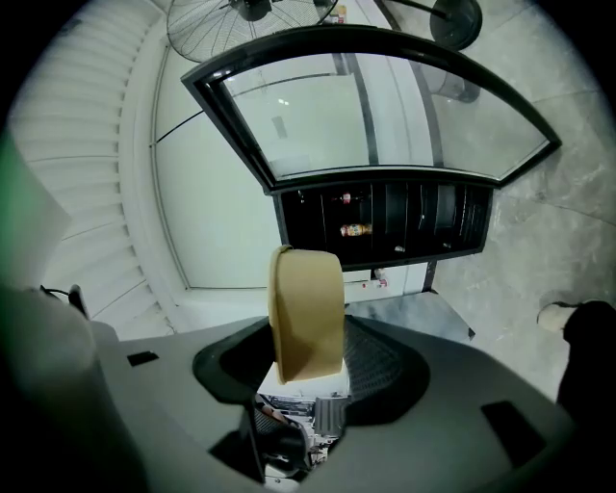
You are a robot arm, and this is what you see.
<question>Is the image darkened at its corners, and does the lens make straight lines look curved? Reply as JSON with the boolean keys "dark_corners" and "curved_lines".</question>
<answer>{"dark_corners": true, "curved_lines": true}</answer>
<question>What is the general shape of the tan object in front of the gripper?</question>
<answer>Roughly rectangular, with rounded corners</answer>
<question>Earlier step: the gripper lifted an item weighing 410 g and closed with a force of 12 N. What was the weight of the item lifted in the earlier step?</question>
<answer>410 g</answer>
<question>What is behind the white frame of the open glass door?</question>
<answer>The frame of the open glass door is black, not white, and through the glass you can see pale surfaces and the floor.</answer>
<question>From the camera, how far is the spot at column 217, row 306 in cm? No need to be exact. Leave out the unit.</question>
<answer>126</answer>
